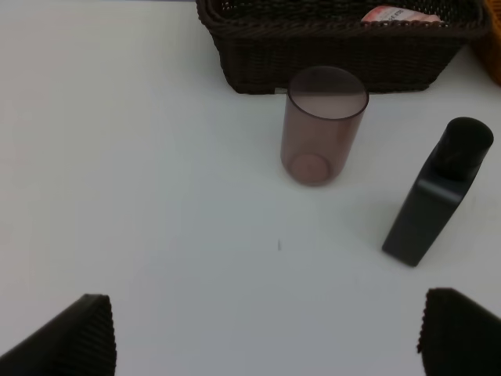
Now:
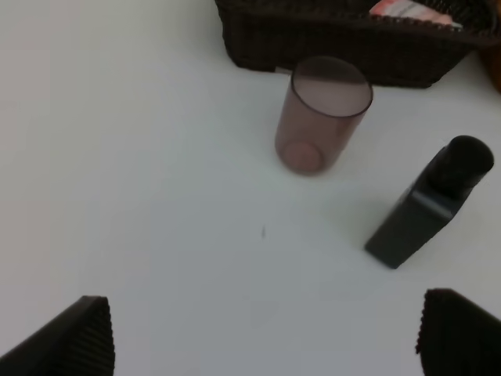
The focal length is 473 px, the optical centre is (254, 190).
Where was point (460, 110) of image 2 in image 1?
[462, 107]
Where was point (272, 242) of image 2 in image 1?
[289, 252]
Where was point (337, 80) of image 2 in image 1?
[332, 86]
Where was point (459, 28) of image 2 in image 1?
[447, 24]
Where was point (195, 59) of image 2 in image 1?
[196, 90]
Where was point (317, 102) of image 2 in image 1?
[315, 109]
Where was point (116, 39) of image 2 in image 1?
[120, 81]
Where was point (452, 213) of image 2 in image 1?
[460, 196]
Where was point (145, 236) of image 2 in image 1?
[164, 260]
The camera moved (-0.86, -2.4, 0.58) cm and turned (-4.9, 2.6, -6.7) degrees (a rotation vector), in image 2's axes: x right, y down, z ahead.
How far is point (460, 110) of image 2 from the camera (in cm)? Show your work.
Same point in image 1: (462, 107)
Lens distortion: small
With the camera's turn undone = (462, 107) rotated by (4.9, -2.6, 6.7) degrees = (451, 90)
Parallax in y = 90 − 110 = -20 px
Pixels from centre = 90 − 190 = -100 px
Depth = (focal length × move down − pixels from centre × move ahead) ÷ parallax = (473 × (-2.4) − (-100) × 0.58) ÷ (-20) = (-1135.2 − (-58)) ÷ (-20) = -1077.2 ÷ (-20) = 53.9 cm
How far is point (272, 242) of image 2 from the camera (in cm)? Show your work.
Same point in image 1: (289, 252)
Lens distortion: small
With the camera's turn undone = (289, 252) rotated by (4.9, -2.6, 6.7) degrees = (262, 214)
Parallax in y = 214 − 242 = -28 px
Pixels from centre = 214 − 190 = 24 px
Depth = (focal length × move down − pixels from centre × move ahead) ÷ parallax = (473 × (-2.4) − 24 × 0.58) ÷ (-28) = (-1135.2 − 13.92) ÷ (-28) = -1149.12 ÷ (-28) = 41.0 cm
